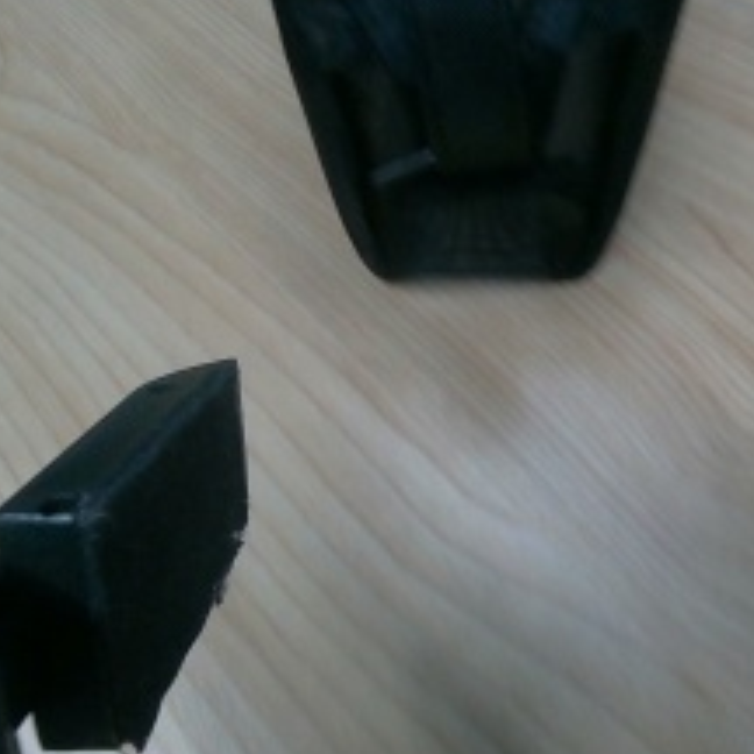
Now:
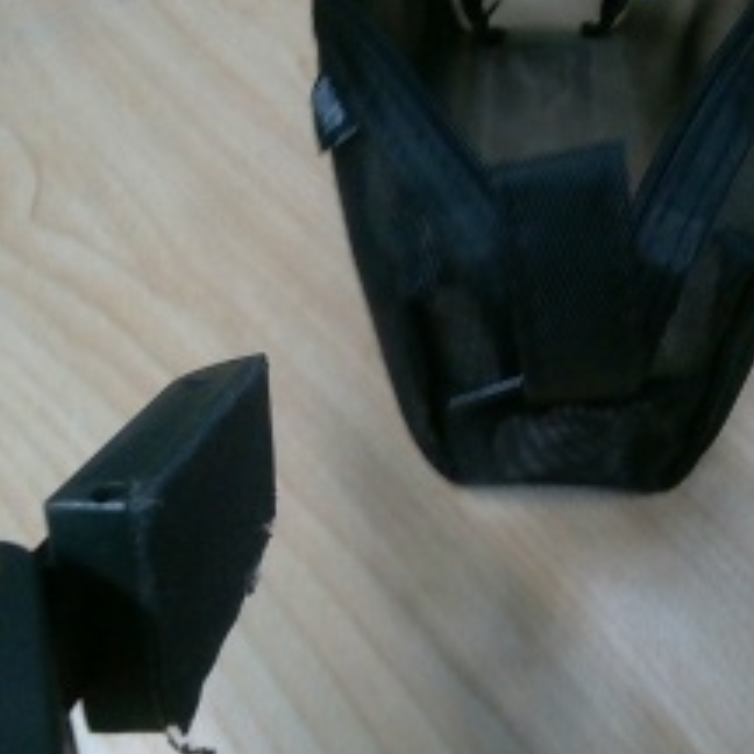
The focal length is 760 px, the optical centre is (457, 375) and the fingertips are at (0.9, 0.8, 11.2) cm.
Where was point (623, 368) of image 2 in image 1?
[516, 131]
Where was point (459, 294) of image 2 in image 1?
[374, 71]
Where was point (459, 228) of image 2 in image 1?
[372, 14]
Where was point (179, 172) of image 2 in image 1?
[136, 46]
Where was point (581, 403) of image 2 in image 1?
[491, 186]
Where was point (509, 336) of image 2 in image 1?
[418, 110]
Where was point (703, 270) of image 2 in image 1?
[583, 46]
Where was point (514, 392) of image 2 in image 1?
[430, 167]
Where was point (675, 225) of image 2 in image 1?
[559, 8]
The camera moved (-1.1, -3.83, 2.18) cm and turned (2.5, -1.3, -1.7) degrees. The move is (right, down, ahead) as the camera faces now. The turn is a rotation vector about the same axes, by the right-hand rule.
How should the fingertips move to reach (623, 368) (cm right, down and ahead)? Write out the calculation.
In image 1: (516, 131)
Lens distortion: small
With the camera's turn undone = (516, 131) rotated by (-2.5, 1.3, 1.7) degrees = (539, 169)
Shift in y = 169 − 368 = -199 px
Pixels from centre = 169 − 375 = -206 px
Depth = (focal length × move down − pixels from centre × move ahead) / shift = (760 × (-3.83) − (-206) × 2.18) / (-199) = (-2910.8 − (-449.08)) / (-199) = -2461.72 / (-199) = 12.4 cm
Right of the camera = (x − centre x) × depth / focal length = (623 − 457) × 12.4 / 760 = 2.7 cm
Down from the camera = (y − centre y) × depth / focal length = (368 − 375) × 12.4 / 760 = -0.1 cm
Offset = (right, down, depth) − fingertips = (2.7, -0.1, 12.4) − (0.9, 0.8, 11.2) = (1.8, -0.9, 1.2) cm
Between the fingers? maybe
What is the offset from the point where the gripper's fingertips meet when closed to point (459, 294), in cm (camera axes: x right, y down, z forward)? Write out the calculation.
In image 1: (374, 71)
Lens distortion: small
With the camera's turn undone = (374, 71) rotated by (-2.5, 1.3, 1.7) degrees = (401, 107)
Shift in y = 107 − 294 = -187 px
Pixels from centre = 107 − 375 = -268 px
Depth = (focal length × move down − pixels from centre × move ahead) / shift = (760 × (-3.83) − (-268) × 2.18) / (-187) = (-2910.8 − (-584.24)) / (-187) = -2326.56 / (-187) = 12.4 cm
Right of the camera = (x − centre x) × depth / focal length = (459 − 457) × 12.4 / 760 = 0.0 cm
Down from the camera = (y − centre y) × depth / focal length = (294 − 375) × 12.4 / 760 = -1.3 cm
Offset = (right, down, depth) − fingertips = (0.0, -1.3, 12.4) − (0.9, 0.8, 11.2) = (-0.9, -2.1, 1.2) cm
Between the fingers? no
